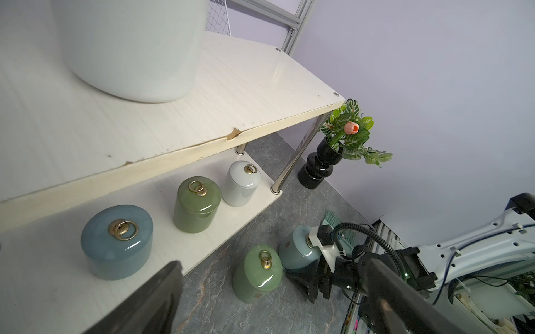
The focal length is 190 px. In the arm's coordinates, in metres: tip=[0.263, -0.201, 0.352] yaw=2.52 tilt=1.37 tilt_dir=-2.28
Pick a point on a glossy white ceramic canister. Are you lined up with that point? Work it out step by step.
Glossy white ceramic canister: at (131, 44)
Spot straight below the gripper: (270, 270)
Error right in the image ≈ -0.099 m
Error up in the image ≈ 0.069 m
Image right, in the arm's axes = (cos(yaw), sin(yaw)) = (cos(2.52), sin(2.52)) = (-0.813, 0.582)
Image up, in the arm's axes = (-sin(yaw), cos(yaw)) = (-0.582, -0.813)
Move = error right × image right + error up × image up = -0.099 × (-0.813, 0.582) + 0.069 × (-0.582, -0.813) = (0.040, -0.114) m
New position = tip + move = (0.263, -0.201) + (0.040, -0.114) = (0.303, -0.315) m
Length of the move = √(0.040² + (-0.114)²) = 0.121 m
Lined up (within 0.02 m)? 0.121 ≥ 0.02, so no
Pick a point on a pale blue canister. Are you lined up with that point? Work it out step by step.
Pale blue canister: at (116, 240)
Spot straight below the gripper: (270, 270)
Error right in the image ≈ -0.128 m
Error up in the image ≈ 0.083 m
Image right, in the arm's axes = (cos(yaw), sin(yaw)) = (cos(2.52), sin(2.52)) = (-0.813, 0.582)
Image up, in the arm's axes = (-sin(yaw), cos(yaw)) = (-0.582, -0.813)
Move = error right × image right + error up × image up = -0.128 × (-0.813, 0.582) + 0.083 × (-0.582, -0.813) = (0.056, -0.142) m
New position = tip + move = (0.263, -0.201) + (0.056, -0.142) = (0.319, -0.343) m
Length of the move = √(0.056² + (-0.142)²) = 0.153 m
Lined up (within 0.02 m)? 0.153 ≥ 0.02, so no
